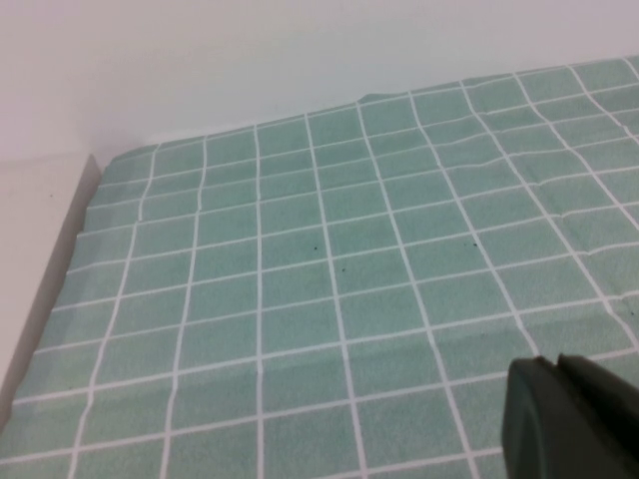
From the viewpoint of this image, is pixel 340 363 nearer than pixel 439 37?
Yes

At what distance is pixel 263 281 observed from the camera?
41.1cm

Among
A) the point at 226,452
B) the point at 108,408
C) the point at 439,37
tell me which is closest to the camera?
the point at 226,452

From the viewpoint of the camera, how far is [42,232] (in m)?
0.502

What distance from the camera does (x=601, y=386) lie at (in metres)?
0.098

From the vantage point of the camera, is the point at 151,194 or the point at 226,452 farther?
the point at 151,194

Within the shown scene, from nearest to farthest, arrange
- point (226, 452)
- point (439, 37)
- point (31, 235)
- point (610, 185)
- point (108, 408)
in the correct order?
point (226, 452) → point (108, 408) → point (610, 185) → point (31, 235) → point (439, 37)

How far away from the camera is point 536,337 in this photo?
0.327 m

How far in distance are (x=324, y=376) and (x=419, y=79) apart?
0.358m

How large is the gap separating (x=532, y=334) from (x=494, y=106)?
286mm

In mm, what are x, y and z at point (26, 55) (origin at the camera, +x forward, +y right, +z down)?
(545, -262, -171)

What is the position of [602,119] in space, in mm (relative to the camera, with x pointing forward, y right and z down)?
(511, 234, -106)

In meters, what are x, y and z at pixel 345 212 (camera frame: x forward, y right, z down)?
(0.458, 0.019, -0.026)

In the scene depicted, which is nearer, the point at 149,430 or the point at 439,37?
the point at 149,430

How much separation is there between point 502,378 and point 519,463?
21.5cm

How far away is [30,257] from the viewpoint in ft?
1.561

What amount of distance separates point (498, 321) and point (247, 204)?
234mm

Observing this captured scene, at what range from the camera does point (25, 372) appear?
0.386 m

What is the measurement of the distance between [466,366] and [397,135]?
271 mm

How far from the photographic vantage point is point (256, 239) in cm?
45.2

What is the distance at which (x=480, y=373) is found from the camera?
315 millimetres

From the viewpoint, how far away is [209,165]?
56.0 centimetres
